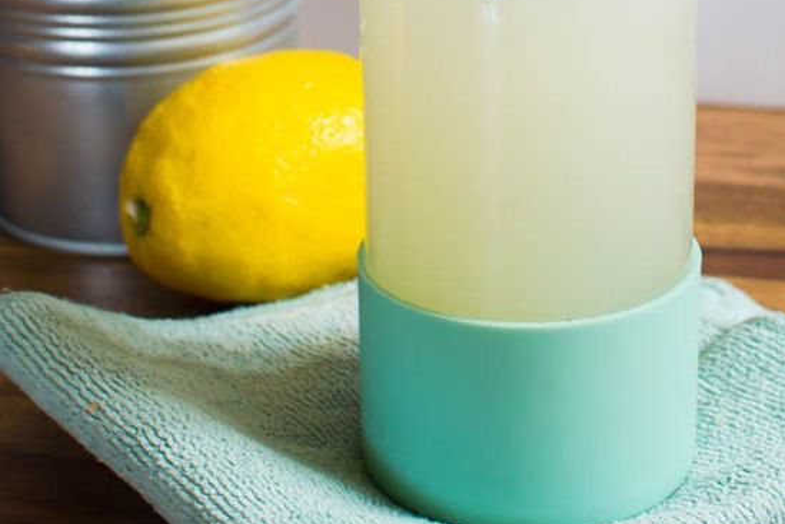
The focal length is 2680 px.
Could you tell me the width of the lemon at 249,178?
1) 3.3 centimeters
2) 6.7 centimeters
2)
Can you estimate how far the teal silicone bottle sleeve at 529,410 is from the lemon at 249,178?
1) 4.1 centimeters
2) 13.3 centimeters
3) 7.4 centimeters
2)
